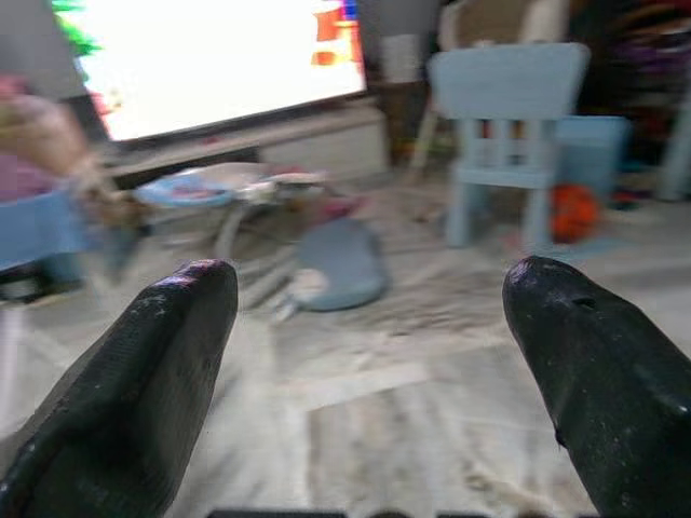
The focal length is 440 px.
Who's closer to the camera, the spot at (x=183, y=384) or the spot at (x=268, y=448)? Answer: The spot at (x=183, y=384).
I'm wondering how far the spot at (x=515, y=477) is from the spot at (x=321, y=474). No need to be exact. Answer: 39 cm.
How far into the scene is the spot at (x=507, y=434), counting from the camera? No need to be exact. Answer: 92 cm.
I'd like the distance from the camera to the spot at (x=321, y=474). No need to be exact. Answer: 92 cm.
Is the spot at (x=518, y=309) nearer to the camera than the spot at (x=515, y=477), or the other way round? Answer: The spot at (x=518, y=309).
